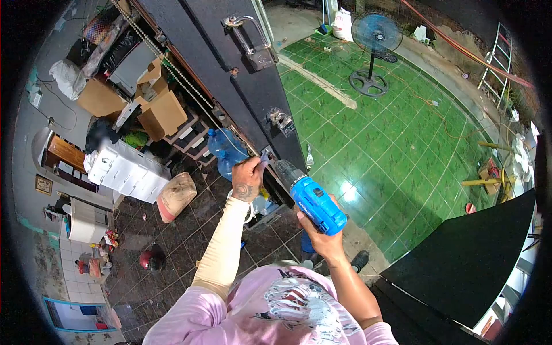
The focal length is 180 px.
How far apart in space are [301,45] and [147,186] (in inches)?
112.79

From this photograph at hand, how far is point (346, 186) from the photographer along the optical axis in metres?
1.384

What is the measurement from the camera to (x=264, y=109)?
0.988 ft

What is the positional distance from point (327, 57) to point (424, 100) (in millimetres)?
1390

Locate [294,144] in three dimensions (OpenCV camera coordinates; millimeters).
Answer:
(45, -79, 464)

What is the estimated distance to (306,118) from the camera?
1.675 m

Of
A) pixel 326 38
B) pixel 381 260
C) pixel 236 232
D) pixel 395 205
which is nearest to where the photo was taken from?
pixel 236 232

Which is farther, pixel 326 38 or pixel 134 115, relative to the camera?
pixel 326 38

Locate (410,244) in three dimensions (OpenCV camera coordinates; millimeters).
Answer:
(1133, 593, 1106)

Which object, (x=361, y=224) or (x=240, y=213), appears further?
(x=361, y=224)

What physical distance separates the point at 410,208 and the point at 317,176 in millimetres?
908

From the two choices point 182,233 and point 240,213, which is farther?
point 182,233

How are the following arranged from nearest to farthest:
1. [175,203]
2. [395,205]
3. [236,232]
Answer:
1. [236,232]
2. [395,205]
3. [175,203]

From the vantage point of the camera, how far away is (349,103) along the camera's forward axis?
5.337 feet

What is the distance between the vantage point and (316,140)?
161.0 centimetres

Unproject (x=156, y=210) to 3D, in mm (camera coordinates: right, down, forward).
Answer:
(-1531, 458, 1826)

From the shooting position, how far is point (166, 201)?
5.126 ft

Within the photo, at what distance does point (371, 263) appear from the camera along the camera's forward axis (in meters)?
1.120

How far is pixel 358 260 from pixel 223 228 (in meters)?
1.174

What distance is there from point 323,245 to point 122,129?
1.953 meters

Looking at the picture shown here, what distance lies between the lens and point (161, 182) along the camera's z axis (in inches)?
68.43

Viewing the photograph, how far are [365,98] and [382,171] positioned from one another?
33.09 inches

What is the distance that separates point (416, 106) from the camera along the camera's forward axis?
1.446m
